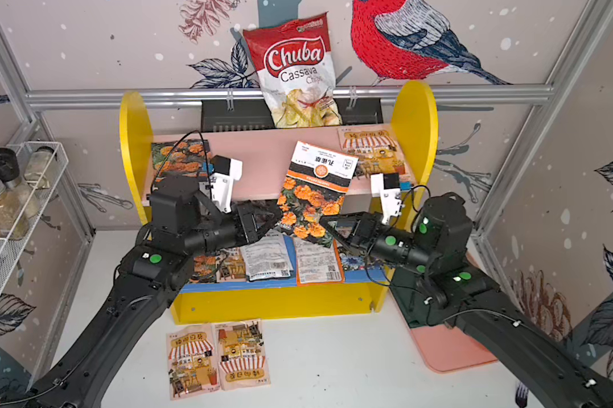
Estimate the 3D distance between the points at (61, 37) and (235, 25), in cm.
36.0
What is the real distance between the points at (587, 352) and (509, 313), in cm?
52.6
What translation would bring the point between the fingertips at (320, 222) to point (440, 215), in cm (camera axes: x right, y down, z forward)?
14.5, 0.4, -14.3
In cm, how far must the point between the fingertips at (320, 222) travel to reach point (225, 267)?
30.8
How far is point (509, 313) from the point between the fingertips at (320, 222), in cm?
31.4
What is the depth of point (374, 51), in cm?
91.5
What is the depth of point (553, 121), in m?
0.979
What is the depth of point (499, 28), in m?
0.865
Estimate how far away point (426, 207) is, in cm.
58.2
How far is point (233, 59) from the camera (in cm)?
92.7
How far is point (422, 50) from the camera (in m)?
0.912
